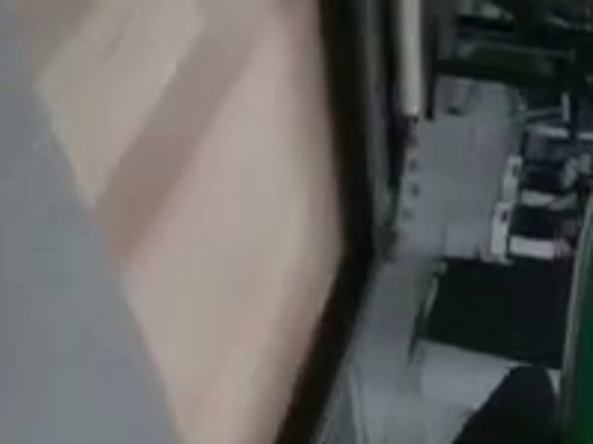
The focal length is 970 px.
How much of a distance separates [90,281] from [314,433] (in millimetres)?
241

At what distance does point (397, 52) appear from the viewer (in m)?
0.499

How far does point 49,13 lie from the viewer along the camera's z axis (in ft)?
0.804

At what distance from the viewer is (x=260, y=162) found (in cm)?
40.9

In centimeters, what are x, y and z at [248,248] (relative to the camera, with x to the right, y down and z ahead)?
(-1.8, 1.1, 41.0)

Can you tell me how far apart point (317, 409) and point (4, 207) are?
0.973ft

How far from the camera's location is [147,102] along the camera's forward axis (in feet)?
0.998

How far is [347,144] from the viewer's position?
50.9 cm

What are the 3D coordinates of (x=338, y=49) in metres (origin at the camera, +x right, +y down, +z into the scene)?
(0.021, -0.080, 0.458)

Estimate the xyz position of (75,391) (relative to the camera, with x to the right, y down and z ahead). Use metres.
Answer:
(-0.060, 0.048, 0.285)

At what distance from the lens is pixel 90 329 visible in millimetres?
288

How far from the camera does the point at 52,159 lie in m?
0.256

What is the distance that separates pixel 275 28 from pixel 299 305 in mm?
154

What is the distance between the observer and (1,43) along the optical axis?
229 millimetres

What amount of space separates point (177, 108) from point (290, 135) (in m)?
0.119

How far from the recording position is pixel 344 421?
0.530 meters
